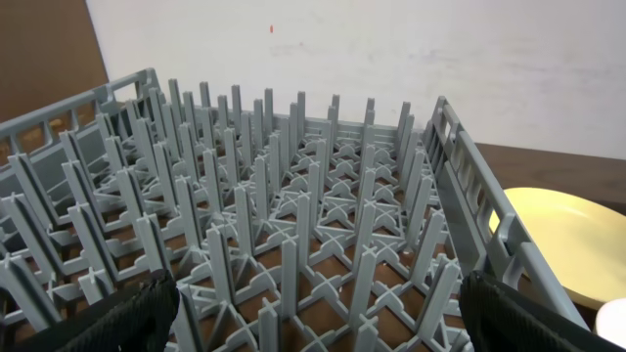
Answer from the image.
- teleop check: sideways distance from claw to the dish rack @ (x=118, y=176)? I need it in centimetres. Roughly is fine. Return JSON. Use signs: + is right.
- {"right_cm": -17}
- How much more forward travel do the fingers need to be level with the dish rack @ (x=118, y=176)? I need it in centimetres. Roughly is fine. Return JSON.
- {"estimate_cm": 18}
